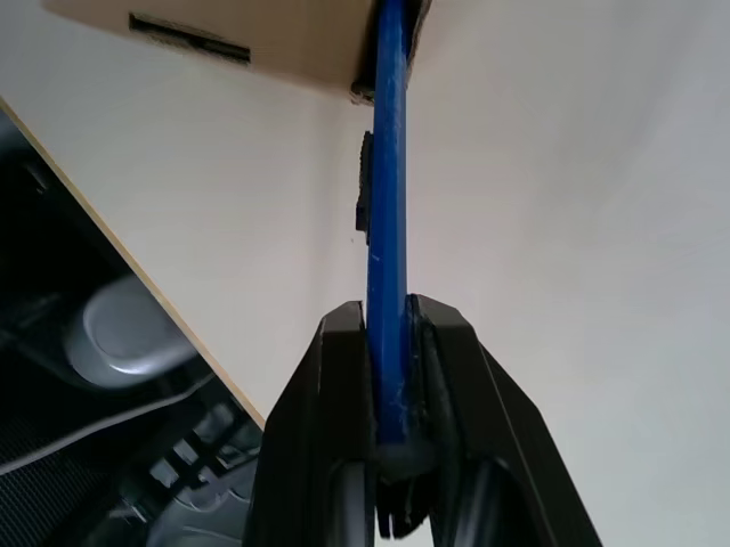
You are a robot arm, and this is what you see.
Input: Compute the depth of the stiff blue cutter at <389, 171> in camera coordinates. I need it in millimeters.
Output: approx. 89mm
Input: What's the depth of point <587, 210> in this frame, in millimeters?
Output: approx. 163mm
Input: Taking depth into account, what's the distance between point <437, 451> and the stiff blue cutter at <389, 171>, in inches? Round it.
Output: approx. 2in
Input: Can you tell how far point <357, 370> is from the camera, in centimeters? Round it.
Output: approx. 7cm
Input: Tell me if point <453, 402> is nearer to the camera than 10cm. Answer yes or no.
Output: yes
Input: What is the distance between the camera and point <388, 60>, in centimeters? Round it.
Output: approx. 10cm
